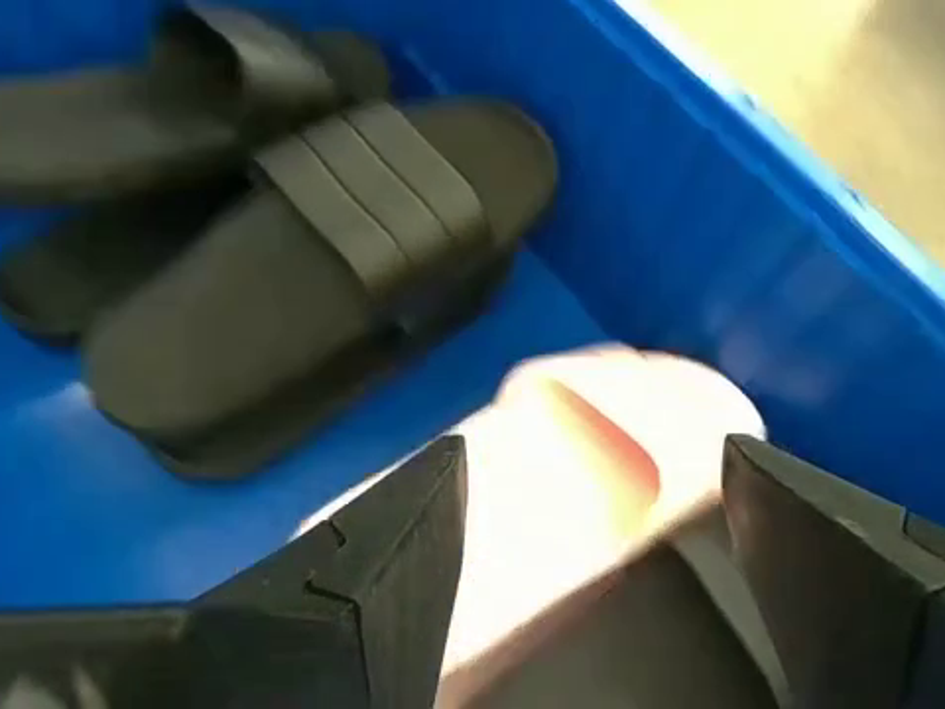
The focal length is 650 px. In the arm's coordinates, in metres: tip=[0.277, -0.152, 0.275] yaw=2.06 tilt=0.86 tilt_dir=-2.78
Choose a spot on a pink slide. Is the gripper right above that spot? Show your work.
Pink slide: pixel (603, 444)
Going straight down, the gripper lands at: (518, 596)
Gap right in the image ≈ 0.039 m
Gap up in the image ≈ 0.070 m
Image right, in the arm's axes = (cos(yaw), sin(yaw)) = (cos(2.06), sin(2.06)) = (-0.470, 0.883)
Image up, in the arm's axes = (-sin(yaw), cos(yaw)) = (-0.883, -0.470)
Move = gap right * image right + gap up * image up = 0.039 * (-0.470, 0.883) + 0.070 * (-0.883, -0.470) = (-0.080, 0.002) m
New position = tip + move = (0.277, -0.152) + (-0.080, 0.002) = (0.197, -0.150) m
Length of the move = sqrt((-0.080)^2 + 0.002^2) = 0.080 m
Lined up (within 0.02 m)? 0.080 >= 0.02, so no
